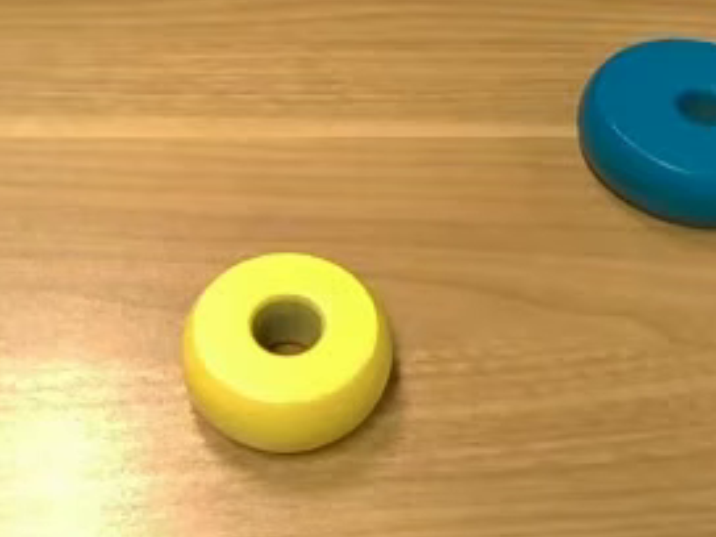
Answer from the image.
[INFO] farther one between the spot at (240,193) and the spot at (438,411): the spot at (240,193)
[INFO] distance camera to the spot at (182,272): 269 mm
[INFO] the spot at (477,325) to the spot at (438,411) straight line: 28 mm
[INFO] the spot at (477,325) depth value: 263 mm
